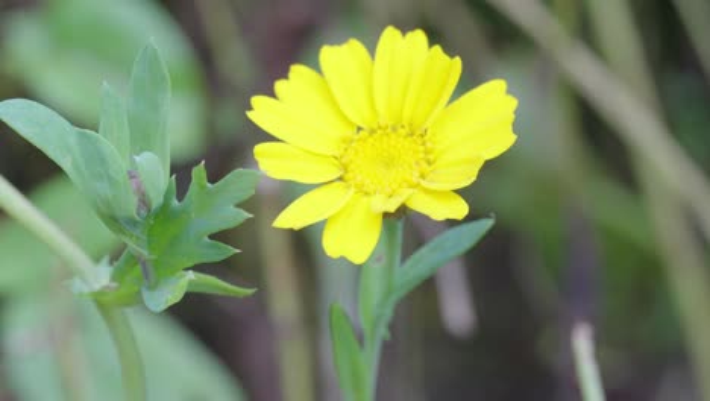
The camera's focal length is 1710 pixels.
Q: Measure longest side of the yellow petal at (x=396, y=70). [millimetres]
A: That's around 16 mm.
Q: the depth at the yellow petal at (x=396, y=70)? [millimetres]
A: The yellow petal at (x=396, y=70) sits about 286 mm away.
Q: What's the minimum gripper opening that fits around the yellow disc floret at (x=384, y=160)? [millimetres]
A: I'd say 14 mm.
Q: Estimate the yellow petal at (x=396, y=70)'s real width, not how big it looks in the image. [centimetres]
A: About 0.7 cm across.
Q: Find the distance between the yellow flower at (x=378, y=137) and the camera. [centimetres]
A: 29.2 cm.
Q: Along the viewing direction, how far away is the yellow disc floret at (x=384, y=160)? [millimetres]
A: Its depth is about 286 mm.
